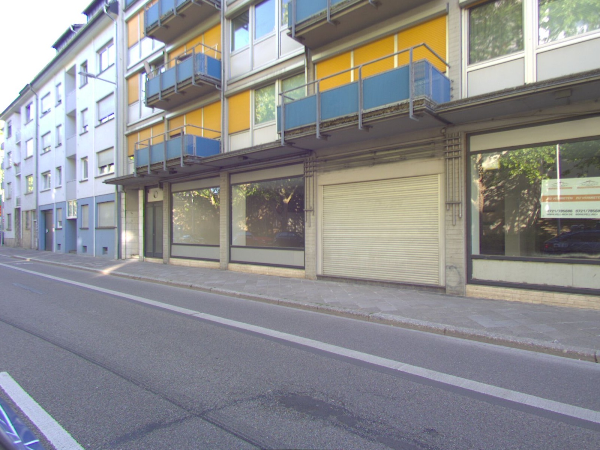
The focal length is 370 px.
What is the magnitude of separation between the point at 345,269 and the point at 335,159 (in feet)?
9.40

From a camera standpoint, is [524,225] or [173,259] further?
[173,259]

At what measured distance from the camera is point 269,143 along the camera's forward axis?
11.9m

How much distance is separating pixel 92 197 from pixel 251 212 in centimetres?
959

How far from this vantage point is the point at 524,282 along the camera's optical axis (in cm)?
717

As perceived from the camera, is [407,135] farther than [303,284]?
No

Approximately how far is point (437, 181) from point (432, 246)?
1.42 m

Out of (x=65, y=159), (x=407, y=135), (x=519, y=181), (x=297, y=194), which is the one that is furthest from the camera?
(x=65, y=159)

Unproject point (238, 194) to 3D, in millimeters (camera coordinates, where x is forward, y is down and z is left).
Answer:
(13429, -1057, 2203)

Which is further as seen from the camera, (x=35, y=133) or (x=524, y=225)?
(x=35, y=133)

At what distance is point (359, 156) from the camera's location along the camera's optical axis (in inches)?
377

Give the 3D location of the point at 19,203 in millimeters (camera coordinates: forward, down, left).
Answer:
(32902, -1826, 24804)

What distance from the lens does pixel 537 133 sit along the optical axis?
7031mm

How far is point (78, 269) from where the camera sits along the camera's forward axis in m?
16.1

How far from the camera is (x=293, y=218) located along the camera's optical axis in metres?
21.6

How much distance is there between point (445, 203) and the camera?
8.12m

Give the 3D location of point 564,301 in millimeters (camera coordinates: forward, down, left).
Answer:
(6721, 1325, -4739)

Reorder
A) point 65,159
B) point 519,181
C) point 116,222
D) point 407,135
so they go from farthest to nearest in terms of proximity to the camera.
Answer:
1. point 65,159
2. point 116,222
3. point 519,181
4. point 407,135

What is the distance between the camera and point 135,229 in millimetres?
18764

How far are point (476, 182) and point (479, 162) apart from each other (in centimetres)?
46

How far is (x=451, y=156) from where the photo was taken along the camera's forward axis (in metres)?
7.93

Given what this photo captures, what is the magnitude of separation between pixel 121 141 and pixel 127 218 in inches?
147

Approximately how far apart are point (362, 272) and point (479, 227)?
291 cm
